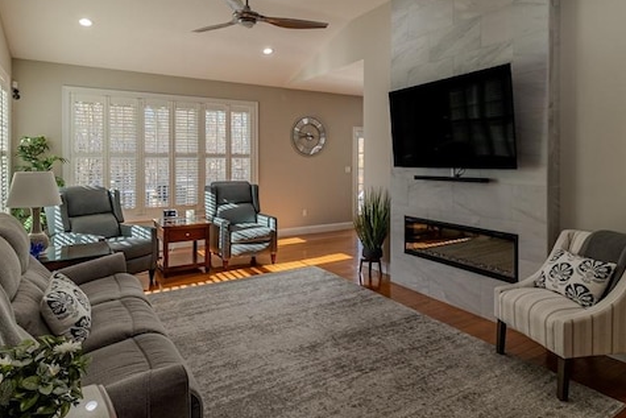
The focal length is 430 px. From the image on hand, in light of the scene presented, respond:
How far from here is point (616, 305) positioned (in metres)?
2.45

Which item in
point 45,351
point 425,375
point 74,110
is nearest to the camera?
point 45,351

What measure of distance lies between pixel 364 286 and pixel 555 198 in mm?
2101

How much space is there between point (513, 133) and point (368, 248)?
213 centimetres

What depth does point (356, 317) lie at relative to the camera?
373cm

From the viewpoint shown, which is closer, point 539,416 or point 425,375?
point 539,416

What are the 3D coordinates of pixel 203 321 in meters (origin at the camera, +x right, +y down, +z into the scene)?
(-0.93, 0.96, 3.65)

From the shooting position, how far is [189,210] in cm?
693

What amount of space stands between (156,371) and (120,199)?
498 centimetres

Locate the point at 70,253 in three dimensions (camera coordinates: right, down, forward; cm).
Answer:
(-194, 36, 341)

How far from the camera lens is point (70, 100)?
596 centimetres

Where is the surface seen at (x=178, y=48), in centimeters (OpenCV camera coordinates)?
(-182, -218, 574)

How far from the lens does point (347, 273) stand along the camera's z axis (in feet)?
17.0

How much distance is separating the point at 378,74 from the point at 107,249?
355 centimetres

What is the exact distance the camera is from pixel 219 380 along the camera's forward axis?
8.79ft

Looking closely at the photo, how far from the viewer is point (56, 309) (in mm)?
2053

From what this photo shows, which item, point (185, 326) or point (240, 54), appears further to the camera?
point (240, 54)

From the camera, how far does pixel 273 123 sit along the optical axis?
753cm

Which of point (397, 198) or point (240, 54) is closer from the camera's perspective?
point (397, 198)

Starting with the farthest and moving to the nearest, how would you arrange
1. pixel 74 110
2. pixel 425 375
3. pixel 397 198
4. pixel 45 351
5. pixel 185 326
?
pixel 74 110, pixel 397 198, pixel 185 326, pixel 425 375, pixel 45 351

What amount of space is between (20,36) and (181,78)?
2.18m

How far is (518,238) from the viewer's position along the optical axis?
3.47 metres

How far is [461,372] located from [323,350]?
37.2 inches
